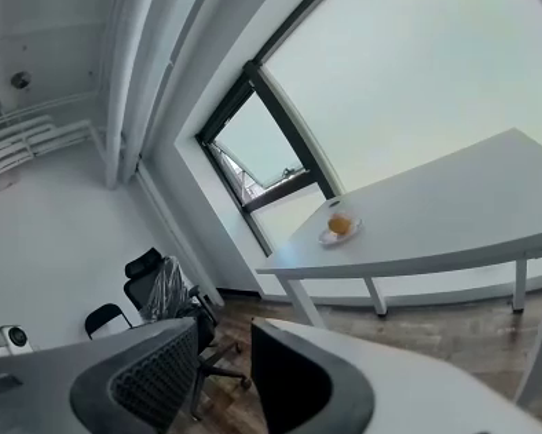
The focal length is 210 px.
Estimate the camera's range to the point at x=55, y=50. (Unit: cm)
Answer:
Roughly 100.2 cm from the viewpoint.
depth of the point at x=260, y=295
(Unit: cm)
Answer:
207.4 cm, roughly.
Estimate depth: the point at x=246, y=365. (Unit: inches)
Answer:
Maybe 50.1 in.
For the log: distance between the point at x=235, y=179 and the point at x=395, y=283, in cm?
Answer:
Just about 157.6 cm.
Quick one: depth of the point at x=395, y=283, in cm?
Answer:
Looks like 124.1 cm.
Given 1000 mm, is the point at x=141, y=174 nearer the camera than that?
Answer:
no
